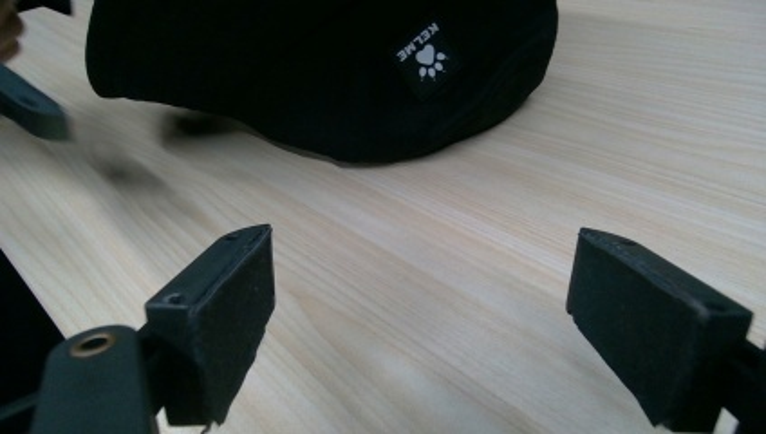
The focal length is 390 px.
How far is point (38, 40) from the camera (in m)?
0.403
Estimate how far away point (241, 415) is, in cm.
12.8
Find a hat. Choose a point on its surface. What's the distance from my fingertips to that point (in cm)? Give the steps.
Where the fingertips would meet: at (413, 247), depth ≈ 11.2 cm
Hat: at (298, 62), depth ≈ 19.1 cm
Ahead = object depth − fingertip depth = 19.1 − 11.2 = 7.9 cm
Right of the fingertips ≈ -4.9 cm
Down from the fingertips ≈ -8.4 cm
Distance = √(ahead² + right² + down²) = √(7.9² + (-4.9)² + (-8.4)²) = 12.5 cm
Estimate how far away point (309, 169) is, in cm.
21.4
